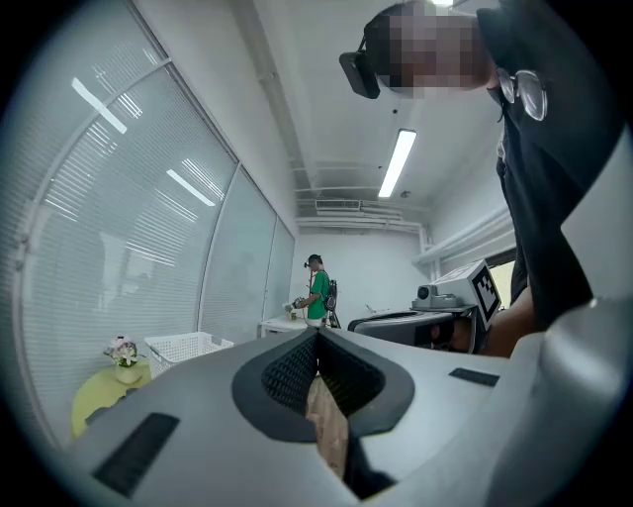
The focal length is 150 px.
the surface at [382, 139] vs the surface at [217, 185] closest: the surface at [217, 185]
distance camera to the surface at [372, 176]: 8.7 feet
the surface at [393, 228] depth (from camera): 10.3 feet
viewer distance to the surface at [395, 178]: 6.1 feet
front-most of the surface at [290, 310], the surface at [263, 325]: the surface at [263, 325]
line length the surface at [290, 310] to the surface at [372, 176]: 9.5 feet
